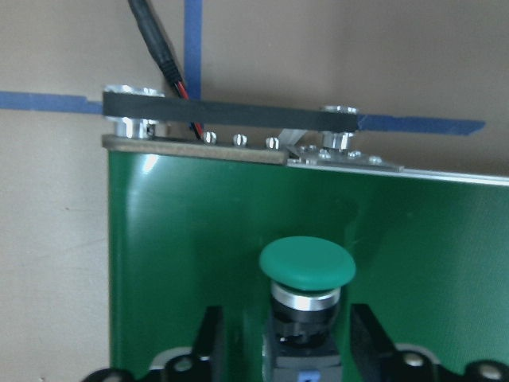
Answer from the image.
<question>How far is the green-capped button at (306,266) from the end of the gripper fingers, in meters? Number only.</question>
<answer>0.031</answer>
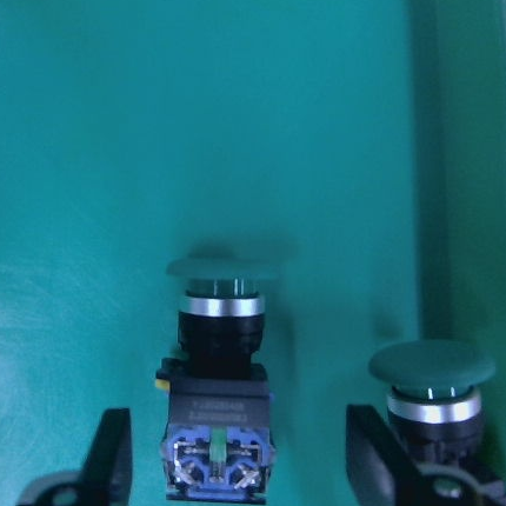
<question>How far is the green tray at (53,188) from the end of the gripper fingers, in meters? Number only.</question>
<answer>0.113</answer>
